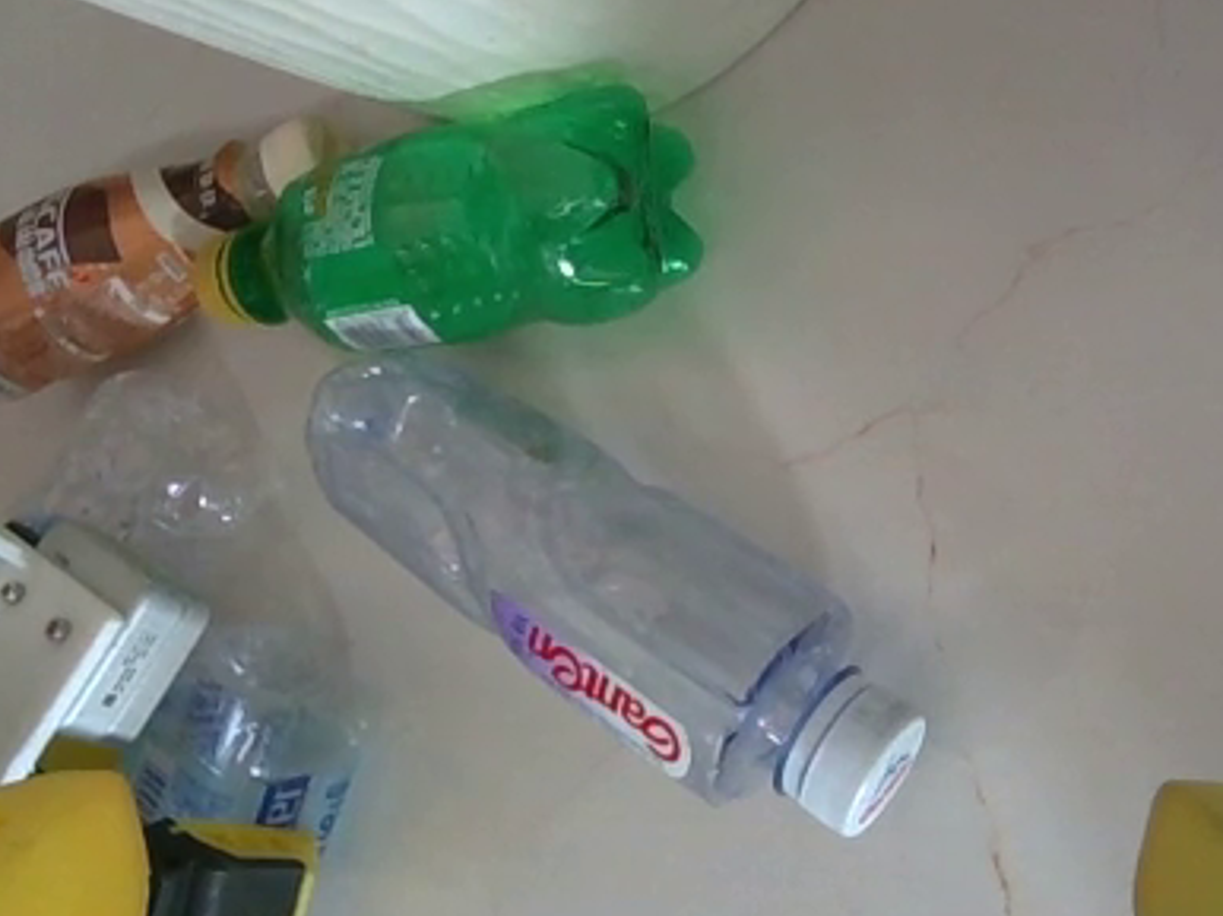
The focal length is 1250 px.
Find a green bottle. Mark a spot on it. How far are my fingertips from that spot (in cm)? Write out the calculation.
Where the fingertips would meet: pixel (642, 838), depth ≈ 9.4 cm
Green bottle: pixel (457, 232), depth ≈ 31.6 cm
Ahead = object depth - fingertip depth = 31.6 - 9.4 = 22.2 cm
Right of the fingertips ≈ -4.4 cm
Down from the fingertips ≈ -7.4 cm
Straight-line distance = √(ahead² + right² + down²) = √(22.2² + (-4.4)² + (-7.4)²) = 23.8 cm
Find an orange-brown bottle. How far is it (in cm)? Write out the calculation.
Position in the image: (71, 283)
Edge pixels: (99, 177), (163, 332)
Size in pixels = √((163 - 99)² + (332 - 177)²) = 168 px
Real size ≈ 5.5 cm
Distance = focal length × real size / size in pixels = 1250 × 5.5 / 168 = 40.9 cm
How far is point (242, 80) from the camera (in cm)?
45.0
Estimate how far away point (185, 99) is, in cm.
46.5
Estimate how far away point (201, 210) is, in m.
0.397
